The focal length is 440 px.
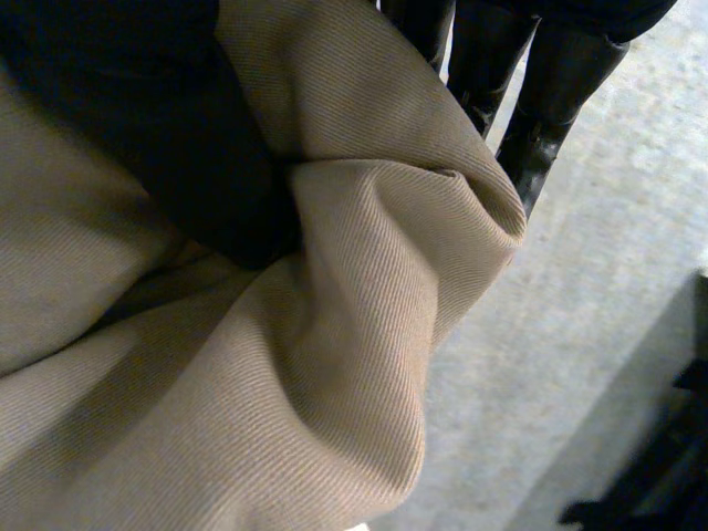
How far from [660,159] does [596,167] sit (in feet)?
0.374

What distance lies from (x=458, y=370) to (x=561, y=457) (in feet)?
1.244

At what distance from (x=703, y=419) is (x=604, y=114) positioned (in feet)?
2.234

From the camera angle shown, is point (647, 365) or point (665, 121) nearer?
point (665, 121)

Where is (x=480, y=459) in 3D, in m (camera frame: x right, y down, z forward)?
(0.257, 0.389, 0.853)

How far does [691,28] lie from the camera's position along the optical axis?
625mm

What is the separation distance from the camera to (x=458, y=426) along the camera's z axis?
80.3 centimetres

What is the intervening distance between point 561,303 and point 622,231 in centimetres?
15.9

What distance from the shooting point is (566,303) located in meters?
0.775

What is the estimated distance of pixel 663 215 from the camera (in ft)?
2.451

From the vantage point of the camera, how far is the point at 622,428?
36.03 inches

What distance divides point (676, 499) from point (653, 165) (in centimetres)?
71.2

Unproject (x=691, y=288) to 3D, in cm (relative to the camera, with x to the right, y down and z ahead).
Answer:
(65.2, 5.0, 82.3)

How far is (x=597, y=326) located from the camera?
799 mm

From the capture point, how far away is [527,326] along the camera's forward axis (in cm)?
76.0

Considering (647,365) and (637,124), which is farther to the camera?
(647,365)

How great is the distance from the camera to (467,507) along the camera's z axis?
0.904 meters

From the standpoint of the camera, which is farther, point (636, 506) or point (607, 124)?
point (636, 506)

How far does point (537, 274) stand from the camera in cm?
72.9

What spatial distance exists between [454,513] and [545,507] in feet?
0.734

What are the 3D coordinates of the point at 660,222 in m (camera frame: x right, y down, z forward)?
(0.541, -0.068, 0.752)
